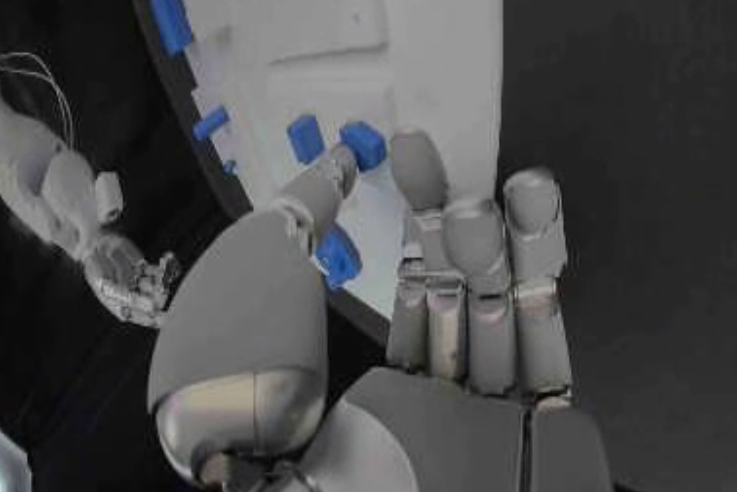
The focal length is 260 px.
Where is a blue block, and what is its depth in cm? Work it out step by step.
Position in the image: (369, 149)
Edges: (352, 123), (379, 165)
Size in pixels = √((379 − 352)² + (165 − 123)²) = 50 px
Physical size ≈ 2.4 cm
Depth = focal length × physical size / size in pixels = 260 × 2.4 / 50 = 12.5 cm
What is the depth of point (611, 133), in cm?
7.4
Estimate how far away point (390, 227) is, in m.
0.183
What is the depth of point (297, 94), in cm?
16.5
